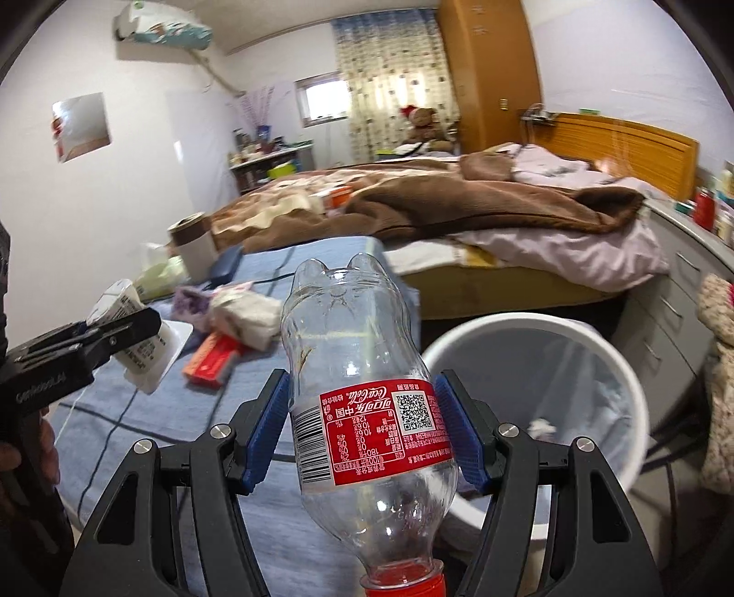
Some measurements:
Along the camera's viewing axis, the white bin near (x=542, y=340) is 274 mm out.
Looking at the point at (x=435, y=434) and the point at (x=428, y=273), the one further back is the point at (x=428, y=273).
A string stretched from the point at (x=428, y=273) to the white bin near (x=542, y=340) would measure 420 mm.
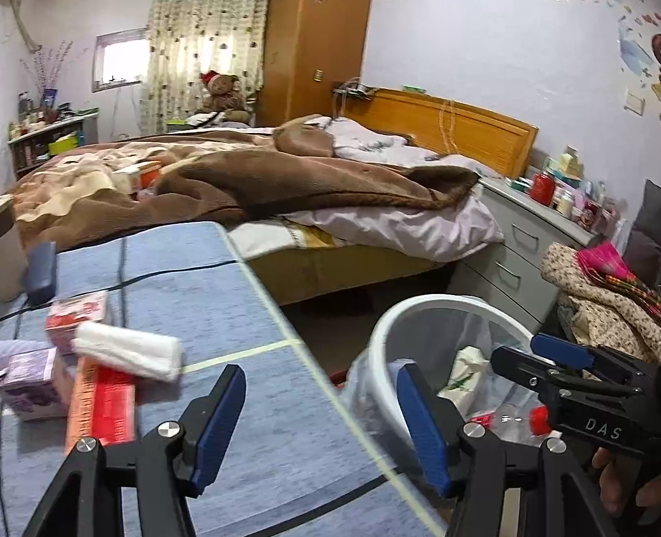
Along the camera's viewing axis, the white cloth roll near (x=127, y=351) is 202 mm out.
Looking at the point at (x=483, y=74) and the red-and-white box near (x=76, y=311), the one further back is the point at (x=483, y=74).
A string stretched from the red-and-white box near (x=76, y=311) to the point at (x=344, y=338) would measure 832 mm.
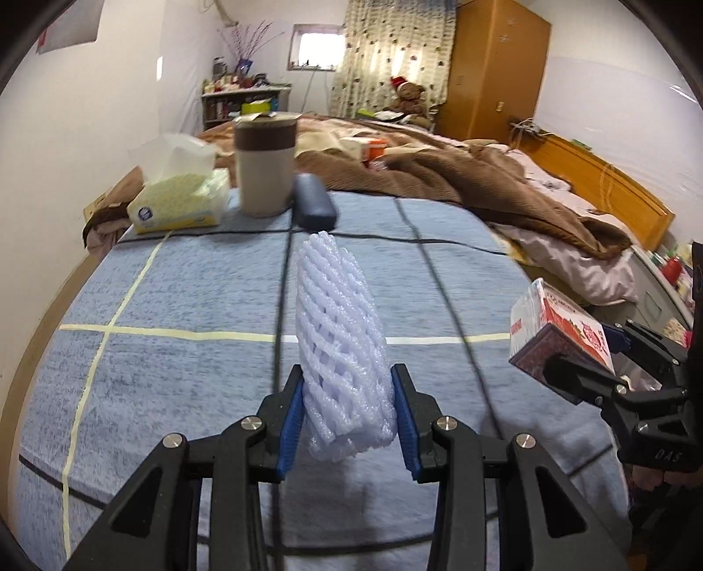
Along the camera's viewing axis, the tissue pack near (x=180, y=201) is 275 mm out.
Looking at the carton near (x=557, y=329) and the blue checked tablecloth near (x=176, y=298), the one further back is the blue checked tablecloth.
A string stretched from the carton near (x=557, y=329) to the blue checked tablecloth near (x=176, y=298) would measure 289 mm.
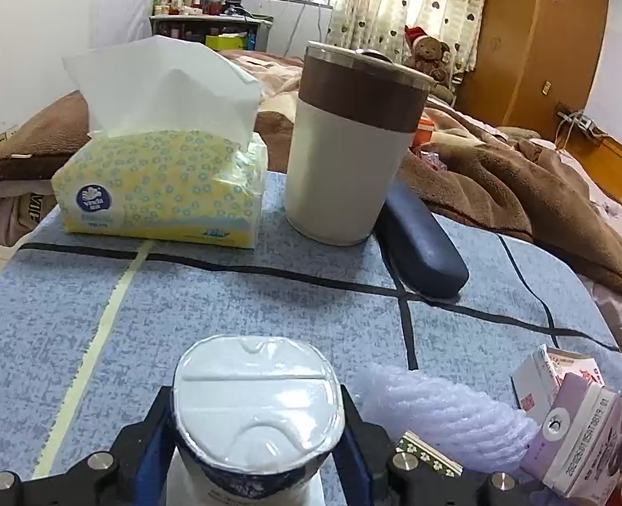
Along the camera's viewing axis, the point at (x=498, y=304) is 251 mm out.
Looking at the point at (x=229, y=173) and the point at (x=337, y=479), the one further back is the point at (x=229, y=173).
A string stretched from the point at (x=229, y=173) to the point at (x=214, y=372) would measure 141 mm.
